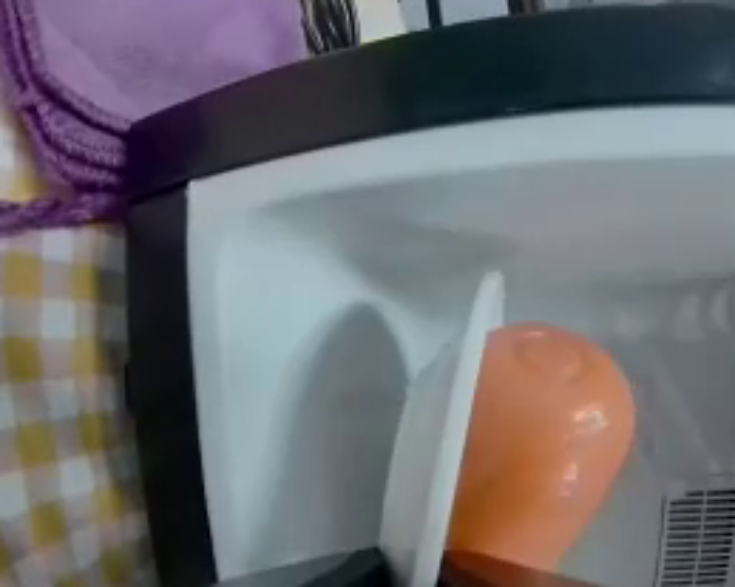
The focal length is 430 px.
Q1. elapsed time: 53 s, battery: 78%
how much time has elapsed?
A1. 53 seconds have elapsed.

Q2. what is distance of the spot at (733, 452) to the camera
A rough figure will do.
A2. ~17 centimetres

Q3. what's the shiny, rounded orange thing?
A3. it looks like a smooth orange plastic item with a rounded end, but it's not clear exactly what it is.

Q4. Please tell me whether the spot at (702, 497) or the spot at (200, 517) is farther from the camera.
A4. the spot at (702, 497)

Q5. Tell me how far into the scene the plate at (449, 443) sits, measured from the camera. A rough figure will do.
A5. ~9 centimetres

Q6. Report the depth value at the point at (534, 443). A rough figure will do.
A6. ~10 centimetres

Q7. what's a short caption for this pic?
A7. gripper reaching into a white bin

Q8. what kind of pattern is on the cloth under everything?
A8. a checked pattern

